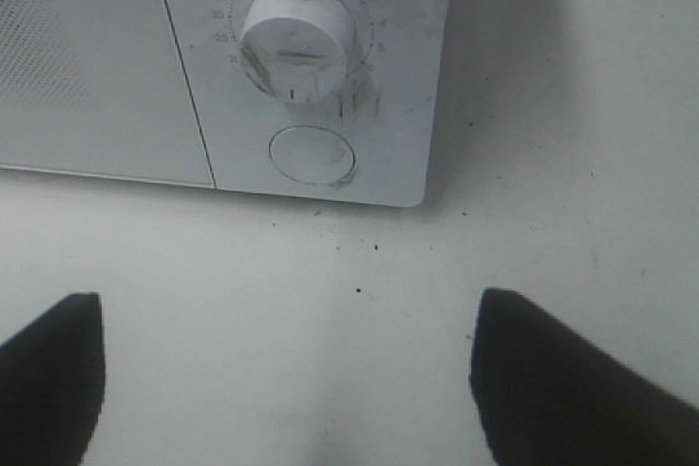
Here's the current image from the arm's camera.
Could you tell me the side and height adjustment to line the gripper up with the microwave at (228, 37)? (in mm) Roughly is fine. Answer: Needs 18 millimeters left and 35 millimeters up to point at the microwave.
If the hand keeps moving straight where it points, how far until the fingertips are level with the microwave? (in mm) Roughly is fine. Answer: 129 millimeters ahead.
